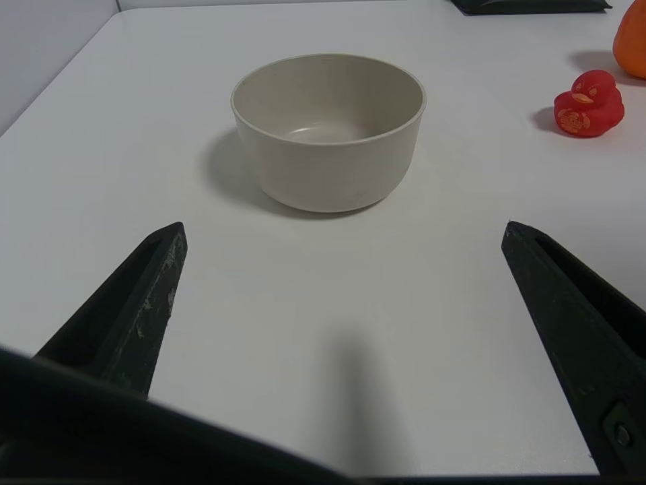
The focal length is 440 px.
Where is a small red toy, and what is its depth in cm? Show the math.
Pixel: (589, 108)
Endpoints: (574, 84), (605, 131)
Apparent size = √((605 − 574)² + (131 − 84)²) = 56 px
Actual size ≈ 4.0 cm
Distance = focal length × actual size ÷ apparent size = 440 × 4.0 ÷ 56 = 31.4 cm
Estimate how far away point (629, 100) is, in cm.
34.4
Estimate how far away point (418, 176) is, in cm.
28.4
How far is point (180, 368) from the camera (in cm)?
19.5
